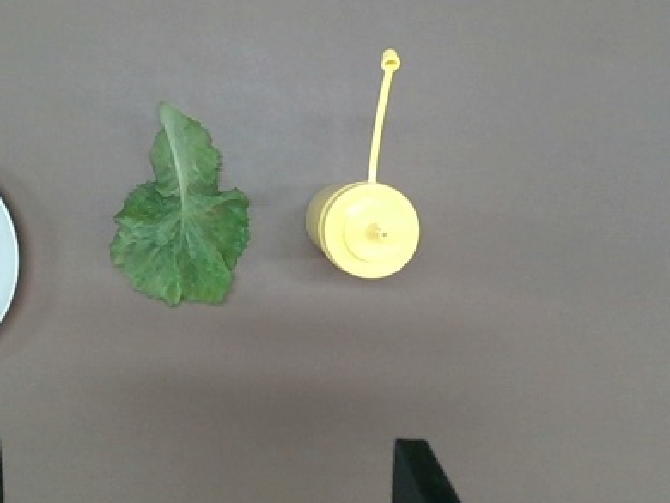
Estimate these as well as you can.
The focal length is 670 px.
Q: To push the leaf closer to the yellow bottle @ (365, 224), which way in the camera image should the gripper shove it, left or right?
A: right
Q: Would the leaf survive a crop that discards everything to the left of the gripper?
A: no
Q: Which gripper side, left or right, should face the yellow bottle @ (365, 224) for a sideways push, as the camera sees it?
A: right
